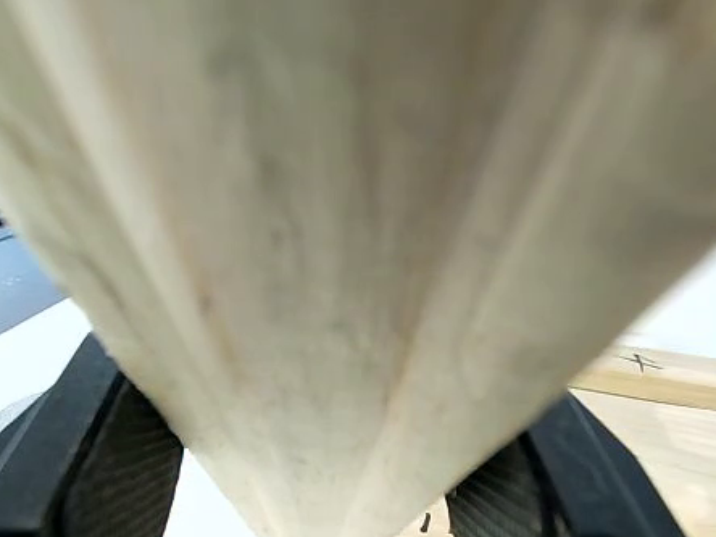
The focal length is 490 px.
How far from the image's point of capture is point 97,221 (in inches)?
2.32

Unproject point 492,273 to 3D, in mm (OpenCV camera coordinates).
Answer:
(15, 1, 57)

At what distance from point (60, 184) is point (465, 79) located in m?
0.049

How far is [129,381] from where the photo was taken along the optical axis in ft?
0.211

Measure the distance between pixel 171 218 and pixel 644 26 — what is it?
54mm

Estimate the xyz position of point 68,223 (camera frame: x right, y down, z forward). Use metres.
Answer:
(-0.037, -0.006, 0.059)

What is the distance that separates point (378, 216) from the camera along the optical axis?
5.3cm

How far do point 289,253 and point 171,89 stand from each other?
22 mm

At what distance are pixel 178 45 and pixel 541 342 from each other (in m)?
0.052

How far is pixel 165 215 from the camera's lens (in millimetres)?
56

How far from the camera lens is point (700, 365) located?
1.038 ft

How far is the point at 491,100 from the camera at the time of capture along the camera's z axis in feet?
0.173

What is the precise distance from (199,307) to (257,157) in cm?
2.0

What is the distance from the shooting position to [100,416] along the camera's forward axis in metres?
0.058

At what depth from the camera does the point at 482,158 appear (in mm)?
54

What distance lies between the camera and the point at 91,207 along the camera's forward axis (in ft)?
0.191

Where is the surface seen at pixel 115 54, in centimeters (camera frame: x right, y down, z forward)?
(-2.7, -2.3, 5.2)

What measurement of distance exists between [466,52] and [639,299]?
35mm
